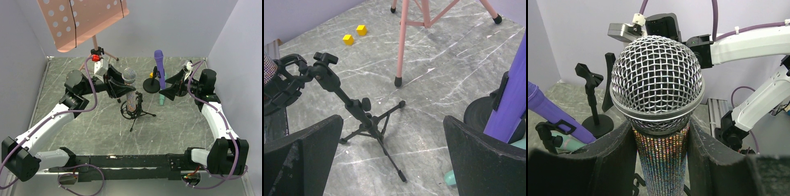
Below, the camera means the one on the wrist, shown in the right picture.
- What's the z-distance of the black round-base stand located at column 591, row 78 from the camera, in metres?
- Looking through the camera, the black round-base stand located at column 591, row 78 is about 0.50 metres away.
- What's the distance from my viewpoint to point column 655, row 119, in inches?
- Looking through the camera, point column 655, row 119 is about 3 inches away.
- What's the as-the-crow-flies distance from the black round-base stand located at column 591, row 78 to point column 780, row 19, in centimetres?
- The distance from the black round-base stand located at column 591, row 78 to point column 780, row 19 is 65 centimetres.
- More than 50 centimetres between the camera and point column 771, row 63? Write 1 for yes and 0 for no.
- 1
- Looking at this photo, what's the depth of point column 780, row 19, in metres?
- Looking through the camera, point column 780, row 19 is about 0.58 metres away.
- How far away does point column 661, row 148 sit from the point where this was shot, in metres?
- From where the picture was taken, point column 661, row 148 is about 0.08 metres away.
